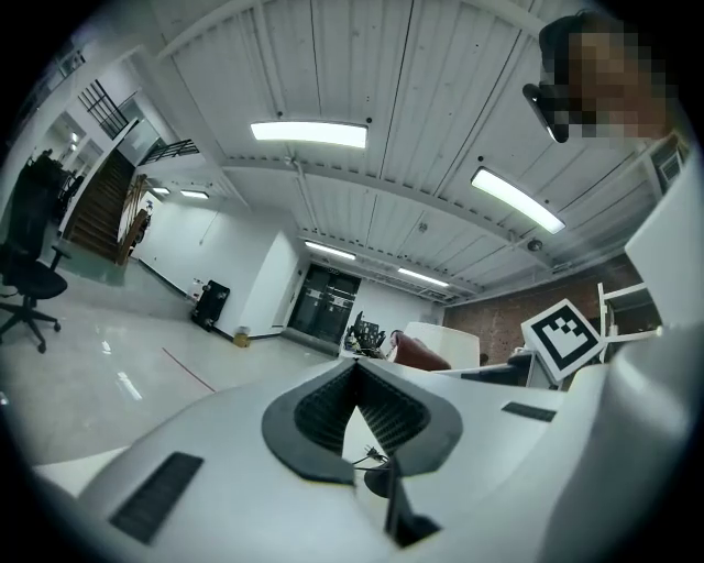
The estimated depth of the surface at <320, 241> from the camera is 3.8m.
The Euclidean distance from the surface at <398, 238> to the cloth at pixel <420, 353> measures 3.1m.
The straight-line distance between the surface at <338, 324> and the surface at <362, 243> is 2.4m.
